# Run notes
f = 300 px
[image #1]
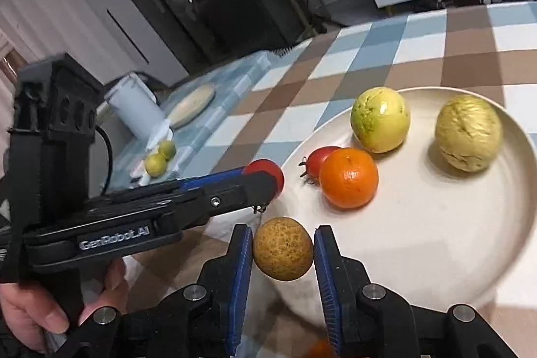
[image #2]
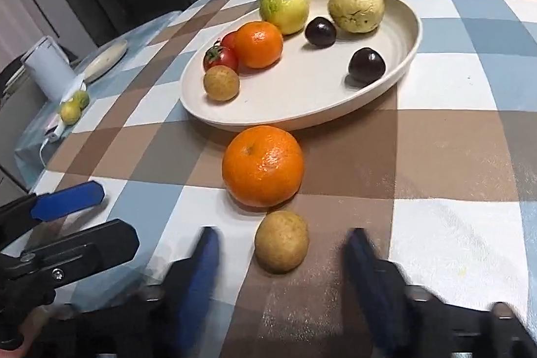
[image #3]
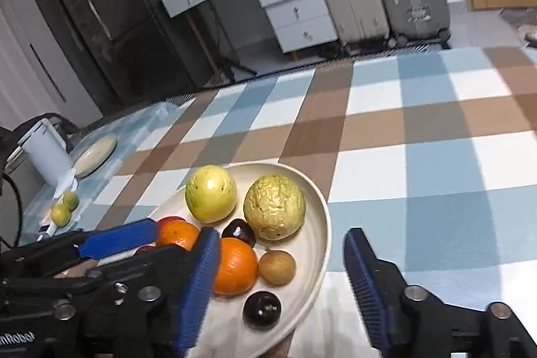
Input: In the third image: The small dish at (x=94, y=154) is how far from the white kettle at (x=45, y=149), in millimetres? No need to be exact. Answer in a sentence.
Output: The Euclidean distance from the white kettle at (x=45, y=149) to the small dish at (x=94, y=154) measures 246 mm.
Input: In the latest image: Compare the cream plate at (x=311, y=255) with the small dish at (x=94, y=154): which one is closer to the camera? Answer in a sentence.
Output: Weighing the cream plate at (x=311, y=255) against the small dish at (x=94, y=154) for camera distance, the nearer is the cream plate.
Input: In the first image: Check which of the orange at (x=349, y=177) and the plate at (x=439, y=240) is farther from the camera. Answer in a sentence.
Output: Measured from the camera, the farther of the orange at (x=349, y=177) and the plate at (x=439, y=240) is the orange.
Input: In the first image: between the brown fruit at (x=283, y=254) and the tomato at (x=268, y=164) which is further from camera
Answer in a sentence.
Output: Of the two, the brown fruit at (x=283, y=254) and the tomato at (x=268, y=164), the farther is the tomato.
